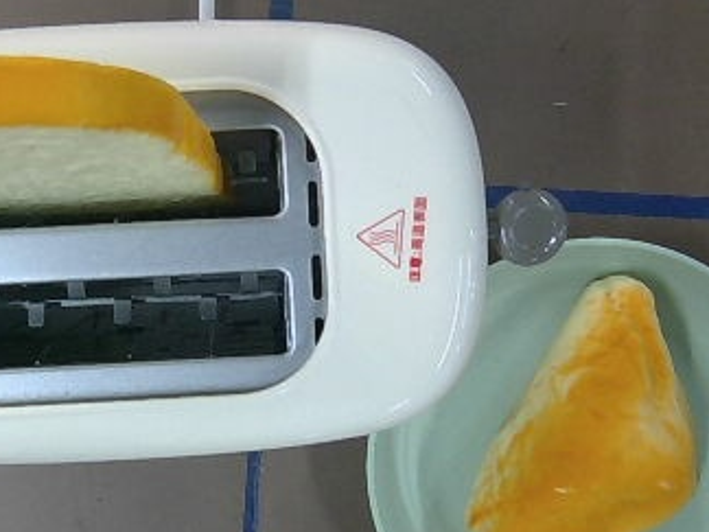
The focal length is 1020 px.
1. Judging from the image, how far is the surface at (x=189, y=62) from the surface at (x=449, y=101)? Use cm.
~7.7 centimeters
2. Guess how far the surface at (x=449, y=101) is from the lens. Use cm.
Close to 30.6 centimeters.
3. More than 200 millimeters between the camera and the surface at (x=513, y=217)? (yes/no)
Yes.
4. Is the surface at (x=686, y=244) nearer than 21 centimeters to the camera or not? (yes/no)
No.
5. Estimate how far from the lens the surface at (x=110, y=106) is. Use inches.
8.7 inches from the camera.
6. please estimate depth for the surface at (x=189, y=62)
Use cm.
Approximately 29.1 centimeters.
